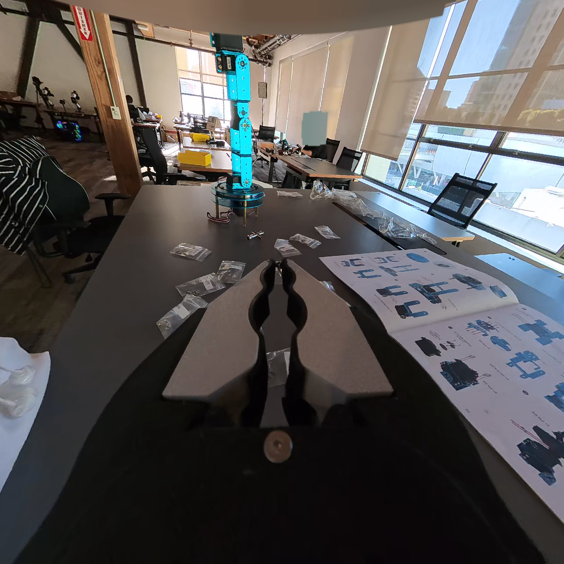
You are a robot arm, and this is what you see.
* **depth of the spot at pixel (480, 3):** 2.88 m
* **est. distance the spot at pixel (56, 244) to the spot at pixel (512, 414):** 2.14 m
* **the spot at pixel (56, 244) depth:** 1.51 m
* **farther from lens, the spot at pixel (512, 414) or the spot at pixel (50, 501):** The spot at pixel (512, 414)
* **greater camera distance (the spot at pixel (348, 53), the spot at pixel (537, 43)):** The spot at pixel (348, 53)
